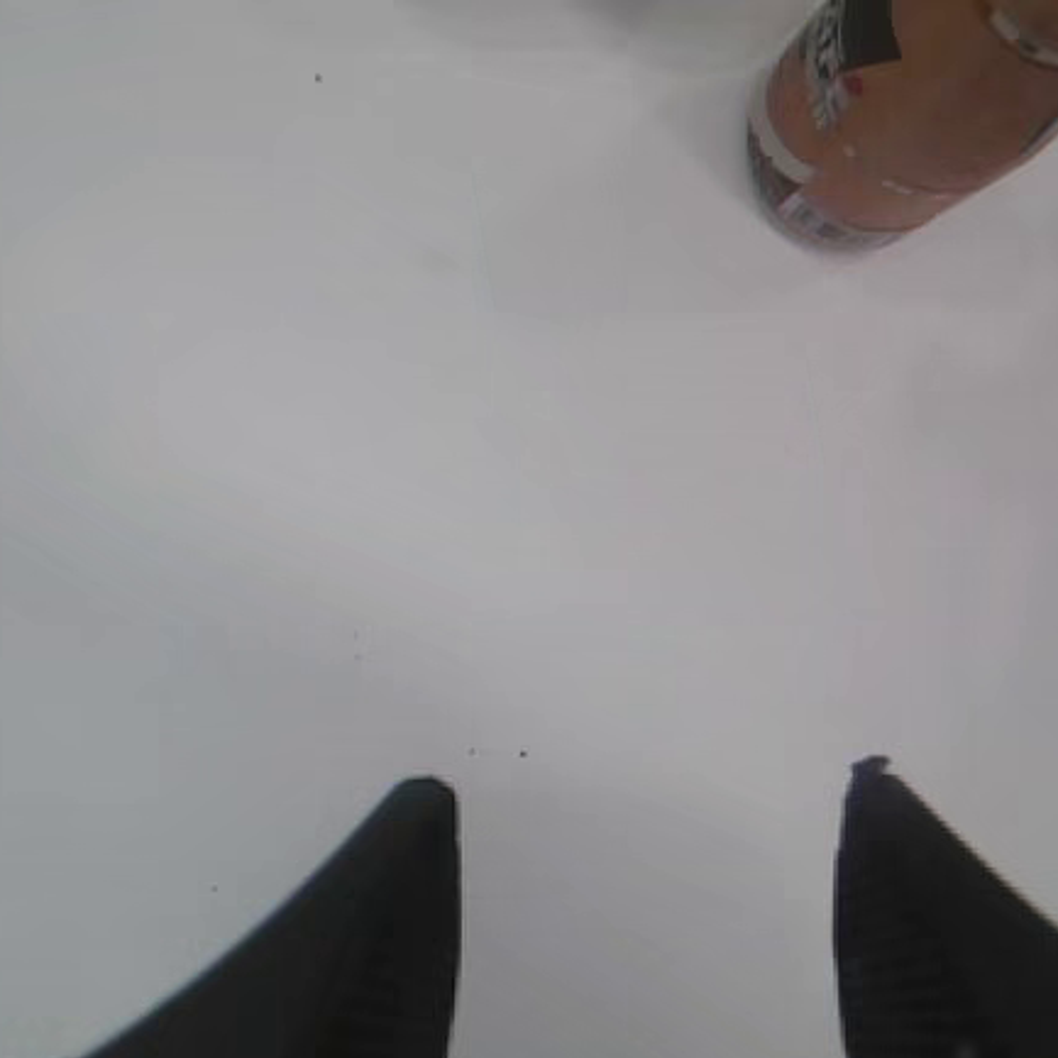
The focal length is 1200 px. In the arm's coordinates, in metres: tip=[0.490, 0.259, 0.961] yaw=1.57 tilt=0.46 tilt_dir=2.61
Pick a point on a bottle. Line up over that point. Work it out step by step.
Bottle: at (897, 108)
Spot straight below the gripper: (461, 687)
Offset right in the image ≈ 0.081 m
Offset up in the image ≈ 0.126 m
Image right, in the arm's axes = (cos(yaw), sin(yaw)) = (cos(1.57), sin(1.57)) = (0.001, 1.000)
Image up, in the arm's axes = (-sin(yaw), cos(yaw)) = (-1.000, 0.001)
Move = offset right · image right + offset up · image up = 0.081 · (0.001, 1.000) + 0.126 · (-1.000, 0.001) = (-0.126, 0.081) m
New position = tip + move = (0.490, 0.259) + (-0.126, 0.081) = (0.364, 0.340) m
Length of the move = √((-0.126)² + 0.081²) = 0.150 m
Lined up before the move (within 0.02 m)? 0.150 ≥ 0.02, so no
